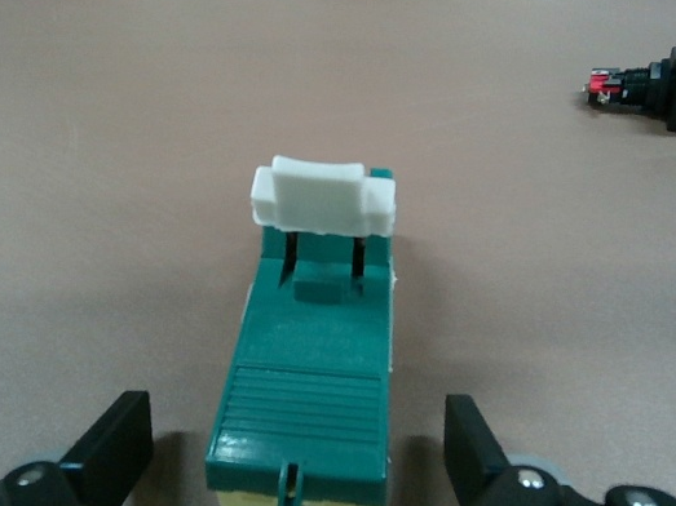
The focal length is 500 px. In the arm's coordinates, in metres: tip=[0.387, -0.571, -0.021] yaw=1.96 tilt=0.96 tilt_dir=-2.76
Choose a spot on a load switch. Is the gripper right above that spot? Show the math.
Load switch: at (305, 409)
Going straight down, the gripper lands at: (297, 423)
Offset right in the picture ≈ 0.005 m
Offset up in the picture ≈ -0.017 m, after correcting for the viewing angle (in raw pixels, the point is above the landing spot)
Picture right, in the arm's axes = (cos(yaw), sin(yaw)) = (cos(1.96), sin(1.96)) = (-0.379, 0.925)
Picture up, in the arm's axes = (-sin(yaw), cos(yaw)) = (-0.925, -0.379)
Move = offset right × picture right + offset up × picture up = 0.005 × (-0.379, 0.925) + (-0.017) × (-0.925, -0.379) = (0.014, 0.011) m
Goal = tip + move = (0.387, -0.571) + (0.014, 0.011) = (0.401, -0.560) m
Length of the move = √(0.014² + 0.011²) = 0.018 m
Lined up (within 0.02 m)? 0.018 < 0.02, so yes
